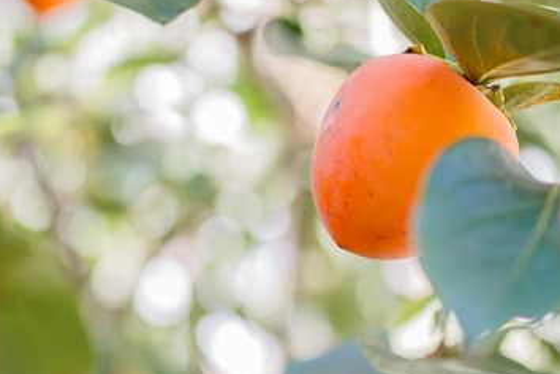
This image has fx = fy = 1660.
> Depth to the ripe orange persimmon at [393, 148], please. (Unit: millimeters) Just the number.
500
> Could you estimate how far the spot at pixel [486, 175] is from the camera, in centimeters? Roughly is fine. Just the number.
47
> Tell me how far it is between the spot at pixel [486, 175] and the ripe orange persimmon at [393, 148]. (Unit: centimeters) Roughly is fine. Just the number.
4
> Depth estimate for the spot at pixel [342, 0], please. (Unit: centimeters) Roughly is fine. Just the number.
99
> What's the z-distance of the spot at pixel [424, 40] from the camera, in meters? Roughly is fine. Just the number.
0.55
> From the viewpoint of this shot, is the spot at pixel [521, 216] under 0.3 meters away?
No.
